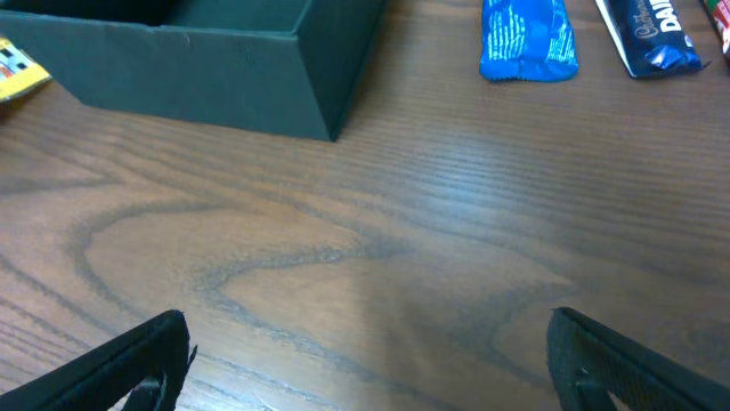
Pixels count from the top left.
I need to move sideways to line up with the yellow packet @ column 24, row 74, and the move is 27.3 cm to the left.
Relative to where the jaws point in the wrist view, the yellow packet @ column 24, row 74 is 4.3 cm up.
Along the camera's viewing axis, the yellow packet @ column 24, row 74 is 29.5 cm out.
